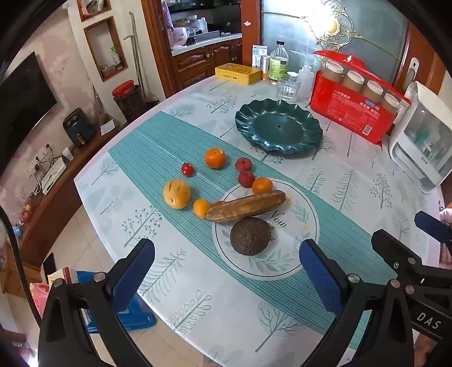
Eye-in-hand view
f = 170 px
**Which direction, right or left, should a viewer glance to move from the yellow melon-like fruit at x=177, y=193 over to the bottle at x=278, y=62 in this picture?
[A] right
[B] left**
[A] right

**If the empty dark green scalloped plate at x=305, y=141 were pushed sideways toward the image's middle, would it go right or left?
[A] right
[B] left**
[B] left

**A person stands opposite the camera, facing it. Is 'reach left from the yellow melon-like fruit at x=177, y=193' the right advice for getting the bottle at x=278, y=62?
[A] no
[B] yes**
[B] yes

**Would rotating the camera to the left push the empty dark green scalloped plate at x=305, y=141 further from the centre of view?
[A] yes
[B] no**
[A] yes

